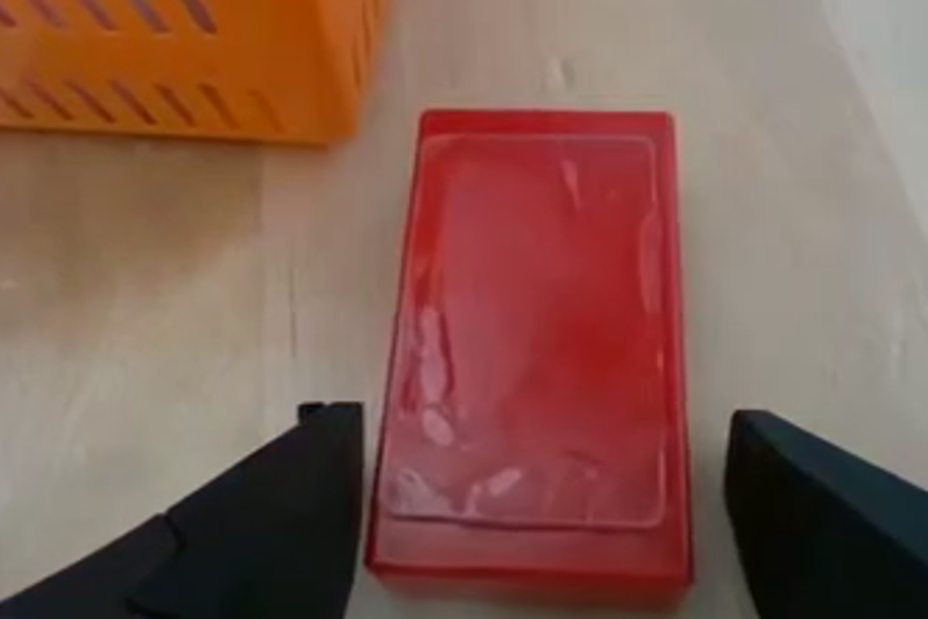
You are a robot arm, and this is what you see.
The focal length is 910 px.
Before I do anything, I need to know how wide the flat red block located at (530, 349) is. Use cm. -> 3.4 centimeters
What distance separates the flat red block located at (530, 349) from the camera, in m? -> 0.105 meters
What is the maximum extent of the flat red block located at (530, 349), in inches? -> 2.4 inches
